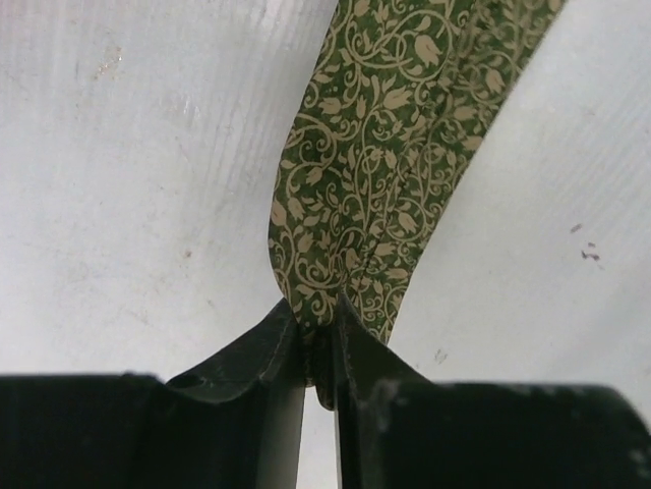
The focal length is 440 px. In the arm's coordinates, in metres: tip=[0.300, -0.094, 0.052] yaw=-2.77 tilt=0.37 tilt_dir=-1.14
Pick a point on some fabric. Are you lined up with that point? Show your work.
Fabric: at (421, 61)
Spot straight below the gripper: (325, 236)
Gap right in the image: about 0.032 m
Gap up in the image: about 0.071 m
Image right, in the arm's axes = (cos(yaw), sin(yaw)) = (cos(-2.77), sin(-2.77)) = (-0.932, -0.363)
Image up, in the arm's axes = (-sin(yaw), cos(yaw)) = (0.363, -0.932)
Move = gap right * image right + gap up * image up = 0.032 * (-0.932, -0.363) + 0.071 * (0.363, -0.932) = (-0.004, -0.078) m
Goal = tip + move = (0.300, -0.094) + (-0.004, -0.078) = (0.296, -0.172) m
Length of the move = sqrt((-0.004)^2 + (-0.078)^2) = 0.078 m
Lined up (within 0.02 m)? 0.078 >= 0.02, so no
